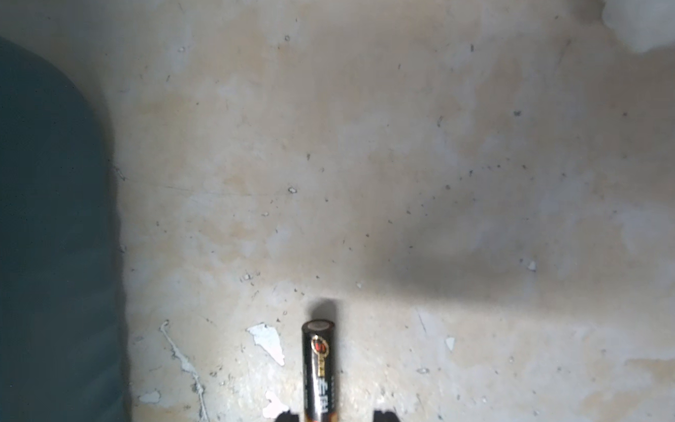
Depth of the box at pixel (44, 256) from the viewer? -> 98 mm.
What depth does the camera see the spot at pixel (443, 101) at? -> 138 mm.
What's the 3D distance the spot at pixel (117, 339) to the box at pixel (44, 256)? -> 54 mm.
